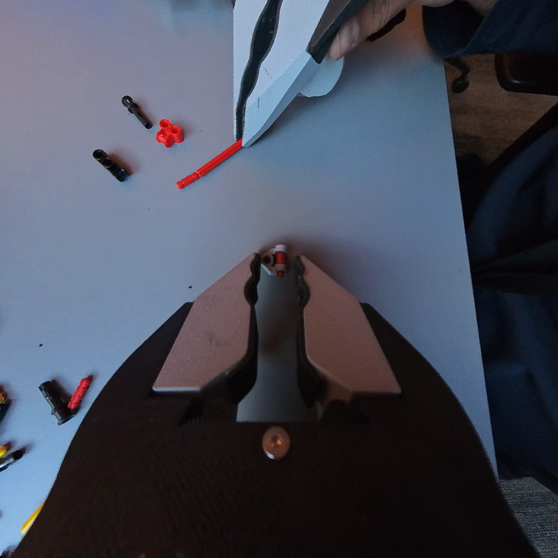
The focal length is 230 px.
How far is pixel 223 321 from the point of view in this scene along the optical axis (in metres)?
0.085

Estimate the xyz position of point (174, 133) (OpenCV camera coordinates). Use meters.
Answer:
(-0.071, -0.098, 0.158)

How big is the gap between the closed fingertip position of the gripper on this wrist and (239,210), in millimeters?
43

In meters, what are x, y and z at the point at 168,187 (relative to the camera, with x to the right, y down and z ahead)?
(-0.075, -0.062, 0.159)

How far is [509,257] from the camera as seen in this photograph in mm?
164

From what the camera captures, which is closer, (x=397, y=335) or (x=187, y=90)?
(x=397, y=335)

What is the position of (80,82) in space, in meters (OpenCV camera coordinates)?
(-0.141, -0.140, 0.167)

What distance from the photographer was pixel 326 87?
0.161 m

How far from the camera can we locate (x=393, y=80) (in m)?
0.195

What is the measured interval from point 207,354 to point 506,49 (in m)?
0.301

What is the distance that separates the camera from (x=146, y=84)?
17.2 centimetres

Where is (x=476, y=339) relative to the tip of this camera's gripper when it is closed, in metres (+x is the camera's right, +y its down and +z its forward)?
(0.134, 0.056, 0.006)

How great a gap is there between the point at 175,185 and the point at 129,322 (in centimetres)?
9.4

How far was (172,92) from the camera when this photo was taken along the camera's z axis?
17.3 centimetres

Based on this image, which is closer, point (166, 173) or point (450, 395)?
point (450, 395)

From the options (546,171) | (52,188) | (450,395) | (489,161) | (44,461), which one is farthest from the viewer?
(489,161)

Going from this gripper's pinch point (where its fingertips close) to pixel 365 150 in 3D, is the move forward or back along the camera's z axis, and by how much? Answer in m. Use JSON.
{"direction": "forward", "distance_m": 0.027}

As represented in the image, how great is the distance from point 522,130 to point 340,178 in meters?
1.568

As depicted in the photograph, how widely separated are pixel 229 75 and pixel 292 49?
8.2 cm

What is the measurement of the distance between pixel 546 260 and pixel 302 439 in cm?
19.8

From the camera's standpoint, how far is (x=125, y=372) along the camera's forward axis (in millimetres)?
68

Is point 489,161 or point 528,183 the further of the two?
point 489,161

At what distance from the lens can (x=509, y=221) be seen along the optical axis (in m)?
0.180

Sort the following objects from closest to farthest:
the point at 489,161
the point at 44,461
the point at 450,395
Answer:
1. the point at 450,395
2. the point at 44,461
3. the point at 489,161

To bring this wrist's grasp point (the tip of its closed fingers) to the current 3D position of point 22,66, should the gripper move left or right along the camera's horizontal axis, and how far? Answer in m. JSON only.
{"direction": "left", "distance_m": 0.180}

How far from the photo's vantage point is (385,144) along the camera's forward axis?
182 millimetres

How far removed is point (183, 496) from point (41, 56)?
28.0 centimetres
